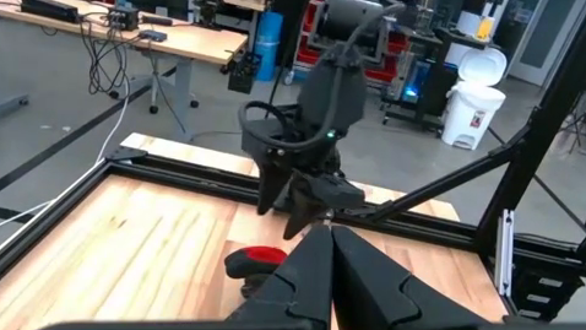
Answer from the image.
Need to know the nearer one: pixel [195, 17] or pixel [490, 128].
pixel [195, 17]
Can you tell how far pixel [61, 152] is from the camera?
2.40 meters
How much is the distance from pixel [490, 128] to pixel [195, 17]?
3.30 meters
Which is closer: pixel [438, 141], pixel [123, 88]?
pixel [123, 88]
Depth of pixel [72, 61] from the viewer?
3.78 meters
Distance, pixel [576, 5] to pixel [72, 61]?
5.83 meters
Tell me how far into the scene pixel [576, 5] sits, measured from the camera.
4.93 meters
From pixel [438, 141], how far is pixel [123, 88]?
2.97 meters
